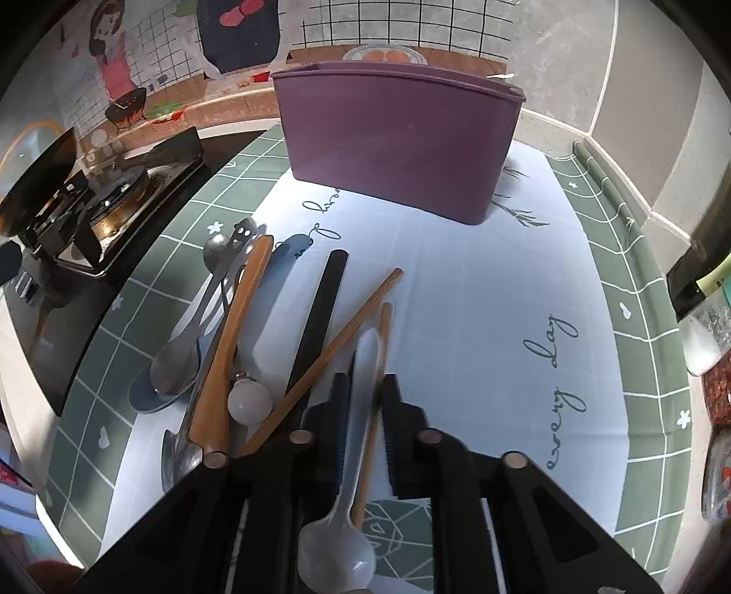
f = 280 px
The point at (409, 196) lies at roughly 8.0 inches from the camera.
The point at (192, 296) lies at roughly 6.7 inches from the camera.
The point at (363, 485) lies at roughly 4.1 inches from the camera.
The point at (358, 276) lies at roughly 6.9 inches from the camera.
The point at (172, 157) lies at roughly 10.1 inches from the camera.
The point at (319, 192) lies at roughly 9.0 inches from the camera.
